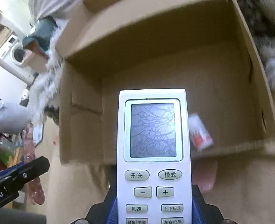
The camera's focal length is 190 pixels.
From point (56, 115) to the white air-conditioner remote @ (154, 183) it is 15.4 in.
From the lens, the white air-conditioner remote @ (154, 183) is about 3.9 in away.
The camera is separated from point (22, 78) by 98.2 in.
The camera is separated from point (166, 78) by 12.2 in.
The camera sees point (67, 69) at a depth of 12.0 in.
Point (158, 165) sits 4.1 in from the camera.
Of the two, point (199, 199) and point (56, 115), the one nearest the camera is point (199, 199).
